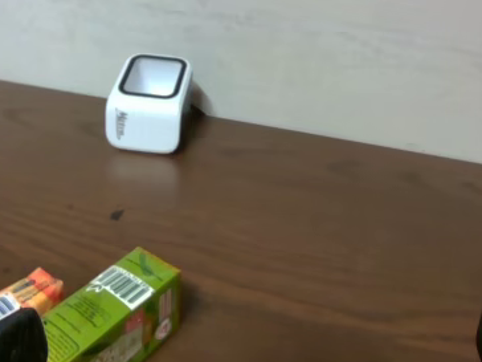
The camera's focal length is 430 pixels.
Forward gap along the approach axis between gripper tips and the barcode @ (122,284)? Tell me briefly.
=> 12.7 cm from the fingertips.
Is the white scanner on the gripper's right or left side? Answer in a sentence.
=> The answer is left.
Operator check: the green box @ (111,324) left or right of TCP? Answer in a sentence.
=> Pretty sure it's left.
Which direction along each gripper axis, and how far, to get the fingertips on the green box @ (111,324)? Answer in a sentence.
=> It's 7.3 cm to the left, 8.7 cm down and 9.9 cm forward.
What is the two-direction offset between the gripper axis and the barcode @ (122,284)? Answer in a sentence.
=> To line the gripper up with the barcode @ (122,284) in its own frame, it should move 7.5 cm to the left and 8.3 cm down.
